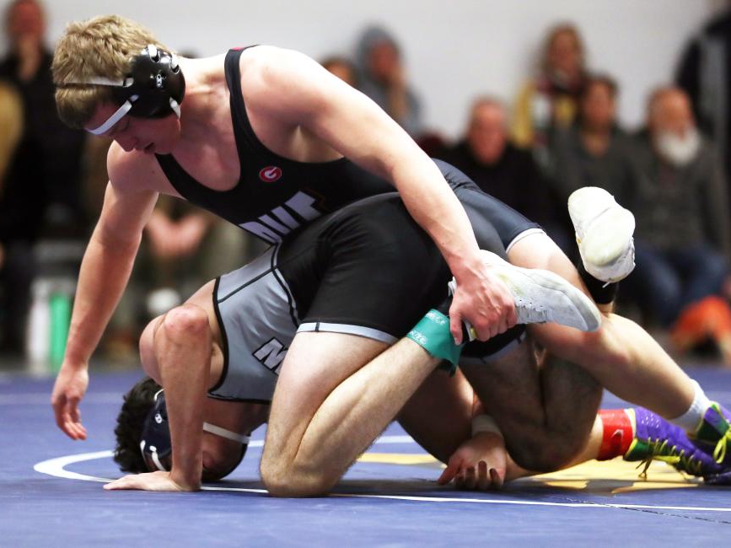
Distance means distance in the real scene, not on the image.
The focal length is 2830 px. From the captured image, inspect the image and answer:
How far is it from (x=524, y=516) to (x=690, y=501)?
29.3 inches

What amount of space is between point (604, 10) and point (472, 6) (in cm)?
107

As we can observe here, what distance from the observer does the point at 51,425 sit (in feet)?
32.0

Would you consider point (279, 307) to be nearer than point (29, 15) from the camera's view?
Yes

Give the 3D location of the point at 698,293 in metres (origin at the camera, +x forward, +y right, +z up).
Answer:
(16.44, 1.94, -0.12)

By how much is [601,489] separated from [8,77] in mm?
9998

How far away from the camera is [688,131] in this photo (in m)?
17.3

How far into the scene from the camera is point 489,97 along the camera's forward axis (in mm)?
16903

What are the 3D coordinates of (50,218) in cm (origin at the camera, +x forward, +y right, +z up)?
(1637, -182, 32)

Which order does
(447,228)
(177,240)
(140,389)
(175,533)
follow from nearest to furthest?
(175,533), (447,228), (140,389), (177,240)

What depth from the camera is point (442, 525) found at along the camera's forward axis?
529 centimetres

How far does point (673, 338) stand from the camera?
54.9 ft

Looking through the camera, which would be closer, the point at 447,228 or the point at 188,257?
the point at 447,228

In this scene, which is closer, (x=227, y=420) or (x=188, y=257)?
(x=227, y=420)

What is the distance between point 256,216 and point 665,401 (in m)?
1.07

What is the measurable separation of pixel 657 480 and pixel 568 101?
1102cm

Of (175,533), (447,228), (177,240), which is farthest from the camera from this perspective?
(177,240)

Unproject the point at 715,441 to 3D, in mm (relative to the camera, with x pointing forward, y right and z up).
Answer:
(6649, 823, -394)

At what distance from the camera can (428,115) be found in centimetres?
1894

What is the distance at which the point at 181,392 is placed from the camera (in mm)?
6287

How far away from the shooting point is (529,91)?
1857 cm

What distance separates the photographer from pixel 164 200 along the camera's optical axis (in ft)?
51.5

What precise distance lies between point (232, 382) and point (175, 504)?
1.00 meters
